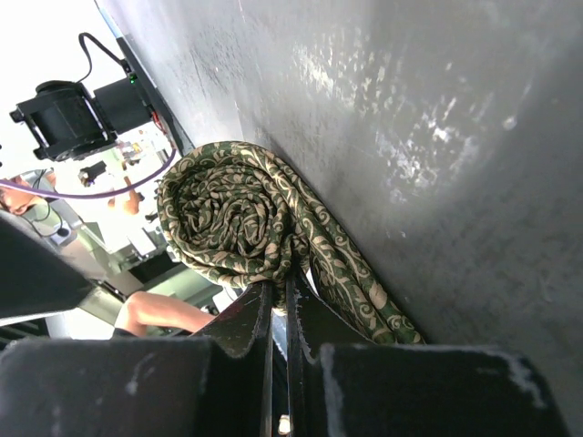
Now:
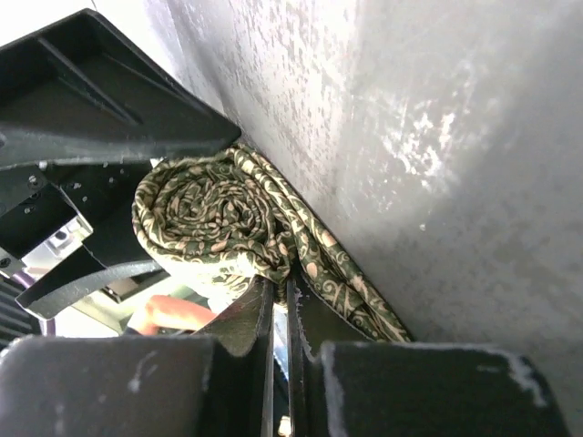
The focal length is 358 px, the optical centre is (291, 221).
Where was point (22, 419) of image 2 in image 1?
on the gripper
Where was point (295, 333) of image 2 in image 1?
on the gripper
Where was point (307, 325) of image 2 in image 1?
on the gripper
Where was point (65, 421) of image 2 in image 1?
on the gripper
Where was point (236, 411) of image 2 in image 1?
on the gripper
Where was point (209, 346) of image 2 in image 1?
on the gripper
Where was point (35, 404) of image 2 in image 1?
on the gripper
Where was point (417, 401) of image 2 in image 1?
on the gripper
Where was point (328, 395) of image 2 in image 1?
on the gripper
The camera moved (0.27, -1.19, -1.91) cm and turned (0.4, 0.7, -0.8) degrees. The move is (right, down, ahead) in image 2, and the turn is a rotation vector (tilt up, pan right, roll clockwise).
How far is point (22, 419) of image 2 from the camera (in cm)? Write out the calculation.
In image 1: it moves with the camera, so can't triangulate
Depth by eye ≈ 3.0 cm
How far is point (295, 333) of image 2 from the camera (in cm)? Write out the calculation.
In image 1: it moves with the camera, so can't triangulate
Depth by eye ≈ 7.9 cm
